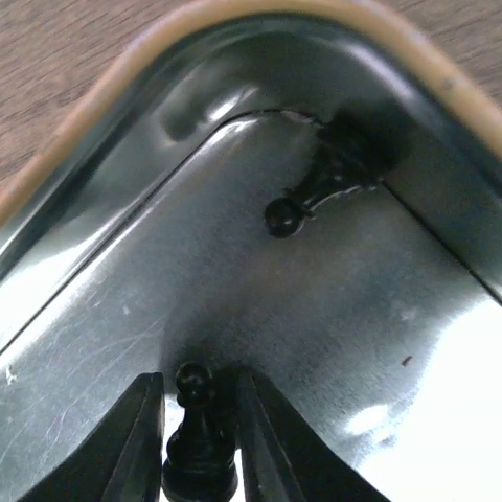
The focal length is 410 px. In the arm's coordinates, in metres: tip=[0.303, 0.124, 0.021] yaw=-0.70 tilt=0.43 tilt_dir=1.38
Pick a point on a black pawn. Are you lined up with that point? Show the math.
Black pawn: pixel (200, 470)
Spot straight below the gripper: (201, 398)
Gap right in the picture ≈ 0.001 m
Gap up in the picture ≈ -0.012 m
Picture right, in the arm's axes = (cos(yaw), sin(yaw)) = (cos(-0.70), sin(-0.70)) = (0.765, -0.644)
Picture up, in the arm's axes = (-sin(yaw), cos(yaw)) = (0.644, 0.765)
Move = gap right · picture right + gap up · picture up = 0.001 · (0.765, -0.644) + (-0.012) · (0.644, 0.765) = (-0.007, -0.010) m
Target = tip + move = (0.303, 0.124) + (-0.007, -0.010) = (0.296, 0.114) m
Distance to move = √((-0.007)² + (-0.010)²) = 0.012 m
Lined up (within 0.02 m)? 0.012 < 0.02, so yes
